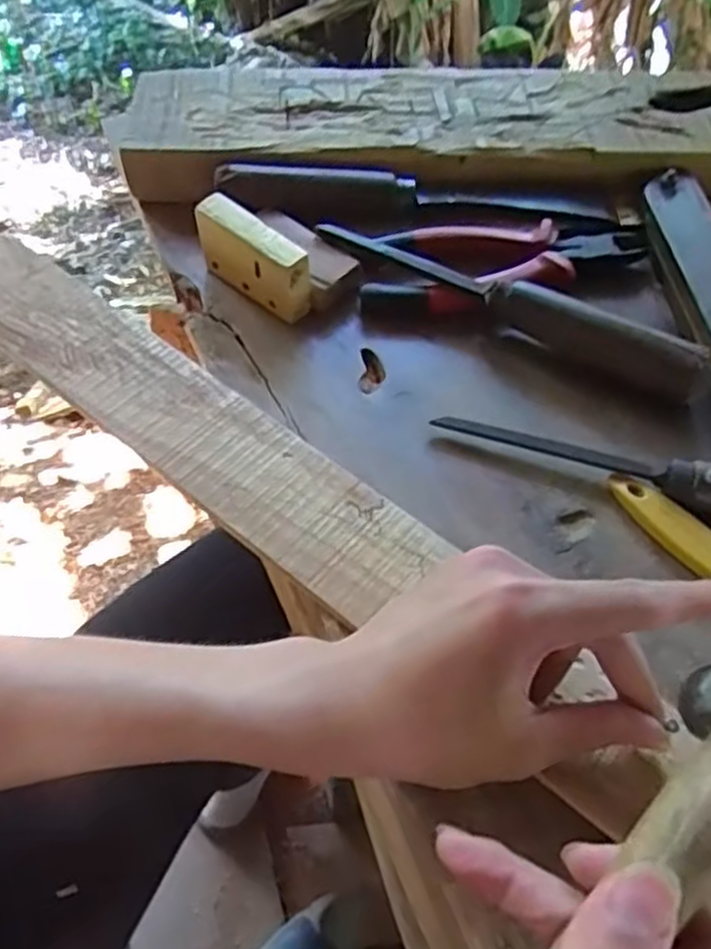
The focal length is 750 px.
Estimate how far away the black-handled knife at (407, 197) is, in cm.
48.7
